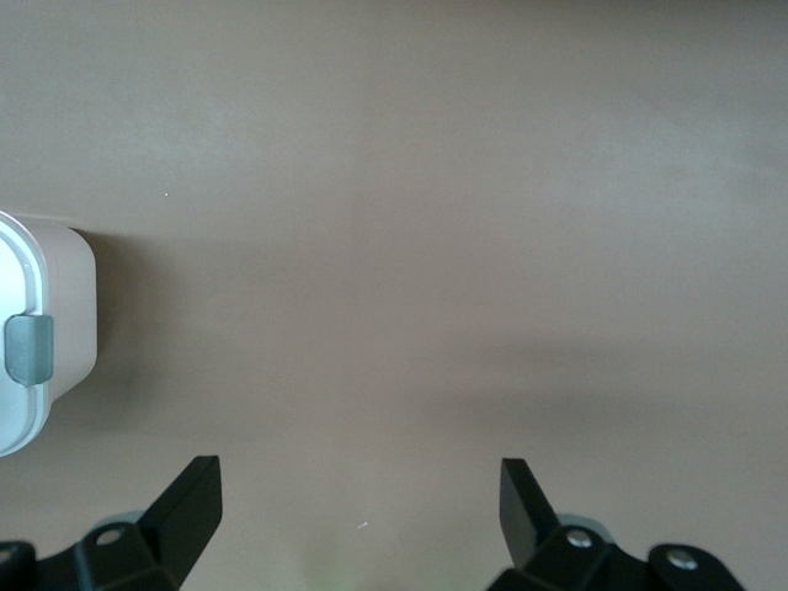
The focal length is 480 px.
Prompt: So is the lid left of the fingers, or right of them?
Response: left

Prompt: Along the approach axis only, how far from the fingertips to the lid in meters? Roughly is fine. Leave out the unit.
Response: 0.25

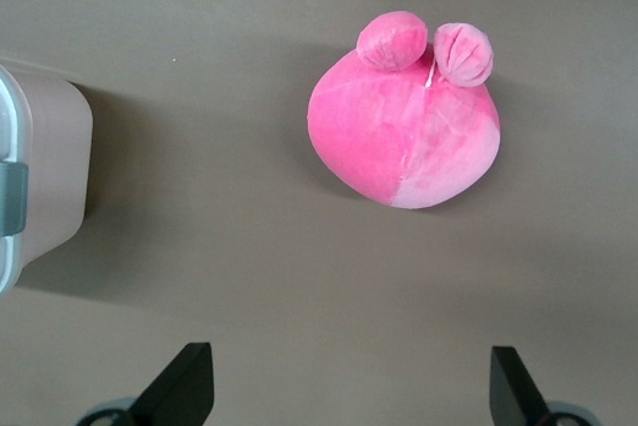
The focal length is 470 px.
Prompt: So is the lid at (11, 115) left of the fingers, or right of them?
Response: left

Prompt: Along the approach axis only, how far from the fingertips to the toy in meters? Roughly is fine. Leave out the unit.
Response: 0.25

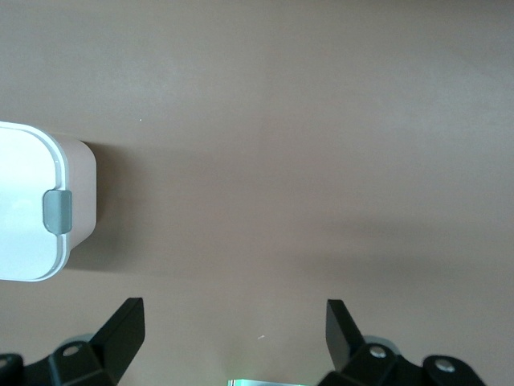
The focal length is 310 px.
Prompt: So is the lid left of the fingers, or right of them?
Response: left

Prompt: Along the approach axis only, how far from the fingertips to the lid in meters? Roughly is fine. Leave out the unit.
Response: 0.27

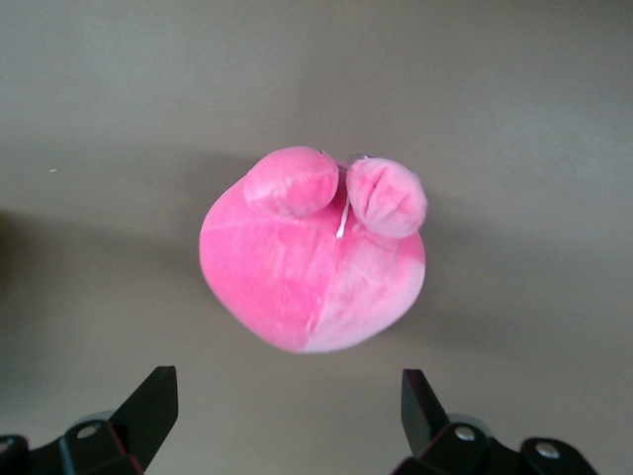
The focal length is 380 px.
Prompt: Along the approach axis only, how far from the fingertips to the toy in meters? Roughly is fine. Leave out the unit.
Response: 0.09

